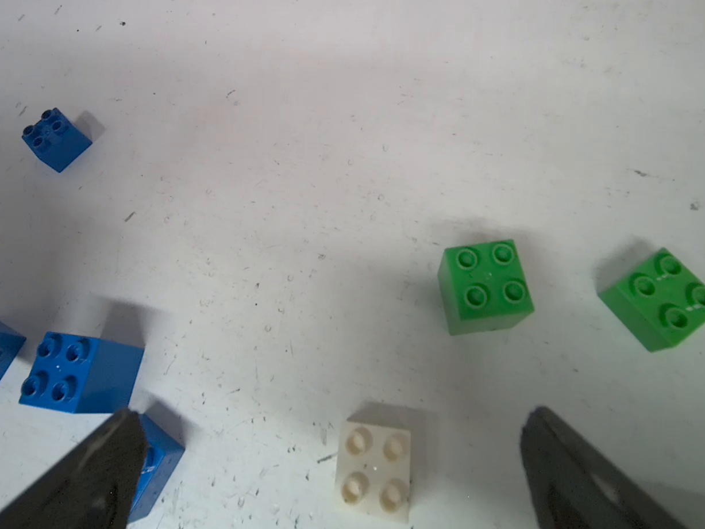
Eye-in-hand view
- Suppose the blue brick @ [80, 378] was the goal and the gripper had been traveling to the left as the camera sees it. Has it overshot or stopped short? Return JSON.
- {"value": "stopped short"}
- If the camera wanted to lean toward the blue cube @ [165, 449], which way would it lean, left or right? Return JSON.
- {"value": "left"}
